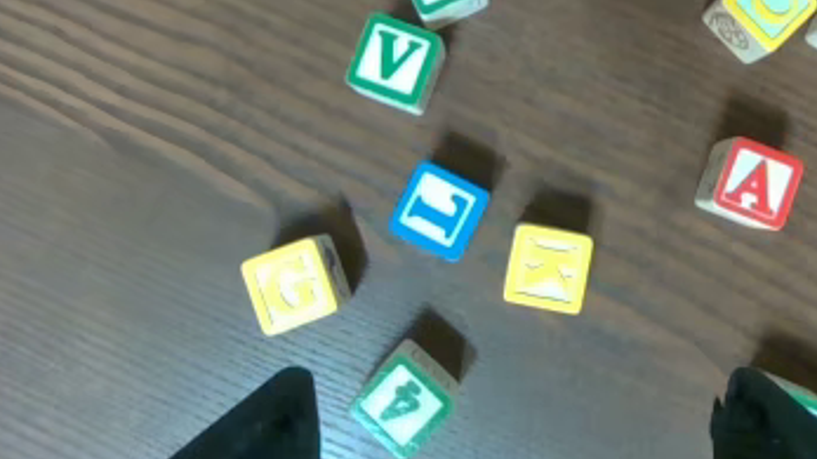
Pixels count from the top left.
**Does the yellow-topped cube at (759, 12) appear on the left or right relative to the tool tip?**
I'd say right.

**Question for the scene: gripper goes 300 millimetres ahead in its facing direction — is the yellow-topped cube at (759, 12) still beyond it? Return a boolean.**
False

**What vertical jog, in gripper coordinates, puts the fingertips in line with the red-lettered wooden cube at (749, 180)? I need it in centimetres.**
Shift 7.3 centimetres down.

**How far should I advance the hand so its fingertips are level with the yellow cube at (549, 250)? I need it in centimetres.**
Around 17.6 centimetres to go.

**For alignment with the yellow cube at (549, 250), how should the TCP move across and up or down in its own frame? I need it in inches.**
It's 0.6 inches to the right and 3.8 inches down.

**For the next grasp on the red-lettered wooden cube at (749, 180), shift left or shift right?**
I'm going with right.

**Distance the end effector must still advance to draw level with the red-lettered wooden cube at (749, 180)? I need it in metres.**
About 0.191 metres, forward only.

